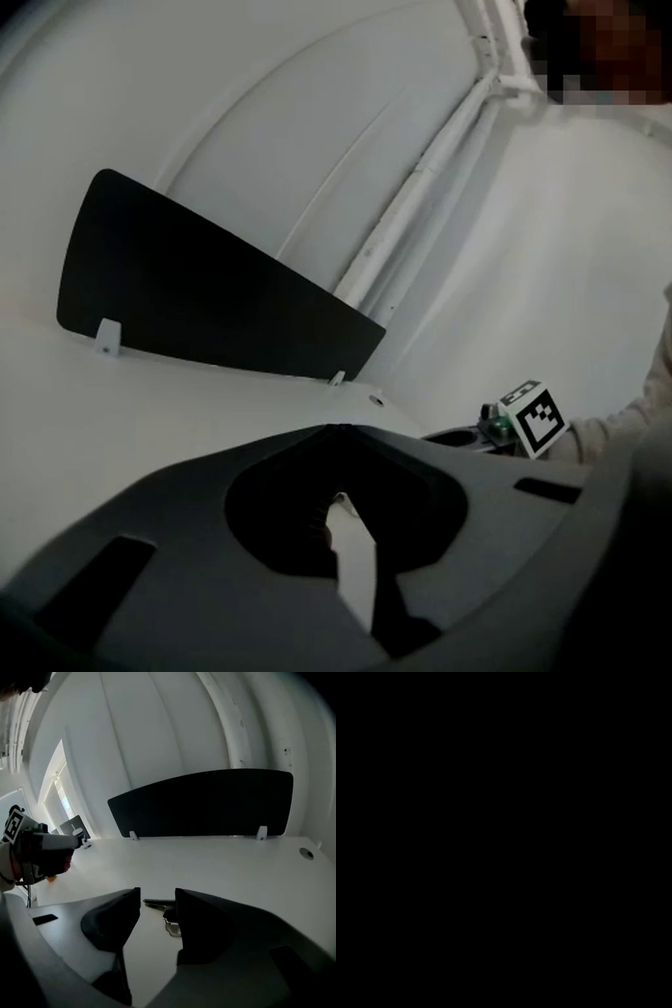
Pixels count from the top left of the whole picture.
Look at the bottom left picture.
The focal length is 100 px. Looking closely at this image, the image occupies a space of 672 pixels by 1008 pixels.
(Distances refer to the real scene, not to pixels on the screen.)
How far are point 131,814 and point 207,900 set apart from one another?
476 millimetres

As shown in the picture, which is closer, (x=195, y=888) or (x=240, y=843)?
(x=195, y=888)

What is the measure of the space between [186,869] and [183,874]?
2.3cm

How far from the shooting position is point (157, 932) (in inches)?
6.47

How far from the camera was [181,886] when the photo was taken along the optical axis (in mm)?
256

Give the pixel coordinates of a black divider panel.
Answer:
(206, 806)

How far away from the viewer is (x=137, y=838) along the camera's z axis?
0.534 meters

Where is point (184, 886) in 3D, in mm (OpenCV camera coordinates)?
(47, 125, 255)

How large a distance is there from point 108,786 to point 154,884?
640mm

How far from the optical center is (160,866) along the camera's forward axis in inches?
13.27

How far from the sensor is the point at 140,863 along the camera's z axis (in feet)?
1.217

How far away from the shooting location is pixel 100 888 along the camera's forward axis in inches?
11.33

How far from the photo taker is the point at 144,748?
377mm

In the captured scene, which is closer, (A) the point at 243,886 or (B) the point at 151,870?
(A) the point at 243,886

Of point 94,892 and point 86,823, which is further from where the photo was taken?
point 86,823

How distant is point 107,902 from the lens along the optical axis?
0.059 m

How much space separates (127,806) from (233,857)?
0.487 meters

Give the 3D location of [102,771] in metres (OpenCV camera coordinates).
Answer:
(-0.411, -0.449, 0.477)
